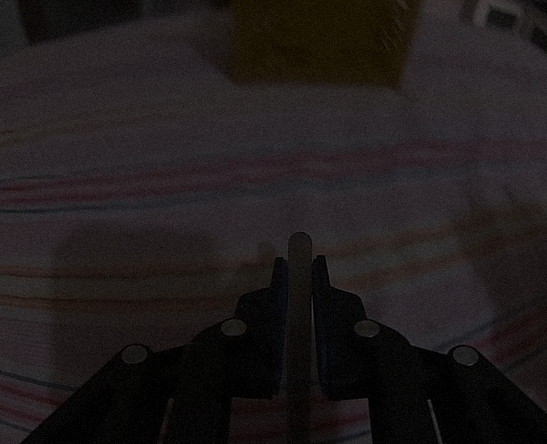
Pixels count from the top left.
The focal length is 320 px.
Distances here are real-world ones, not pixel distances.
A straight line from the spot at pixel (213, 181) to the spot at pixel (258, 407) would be 13 cm long.
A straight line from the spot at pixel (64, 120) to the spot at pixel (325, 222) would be 23 cm long.
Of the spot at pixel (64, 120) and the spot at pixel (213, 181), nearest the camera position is the spot at pixel (213, 181).
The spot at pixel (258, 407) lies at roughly 12 cm from the camera.
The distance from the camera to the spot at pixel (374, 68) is 24 cm.
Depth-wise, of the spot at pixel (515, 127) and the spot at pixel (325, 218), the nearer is the spot at pixel (325, 218).
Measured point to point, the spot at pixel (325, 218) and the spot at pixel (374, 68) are 16 cm apart.
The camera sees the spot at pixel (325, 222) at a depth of 18 cm.
